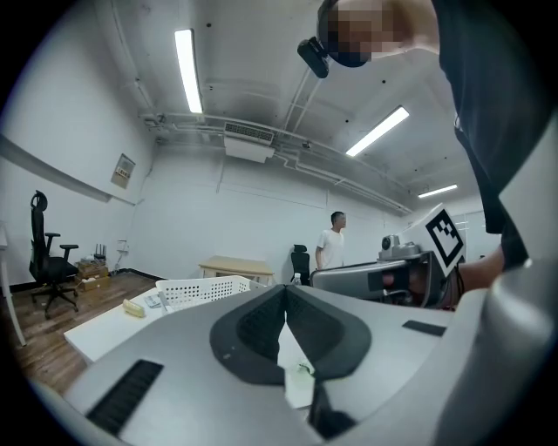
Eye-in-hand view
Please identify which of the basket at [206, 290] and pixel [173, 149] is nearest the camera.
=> basket at [206, 290]
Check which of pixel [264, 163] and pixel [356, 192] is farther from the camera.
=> pixel [356, 192]
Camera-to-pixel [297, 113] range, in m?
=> 2.07
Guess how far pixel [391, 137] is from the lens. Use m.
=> 2.10
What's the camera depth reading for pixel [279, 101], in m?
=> 1.77
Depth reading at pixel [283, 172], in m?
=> 3.01
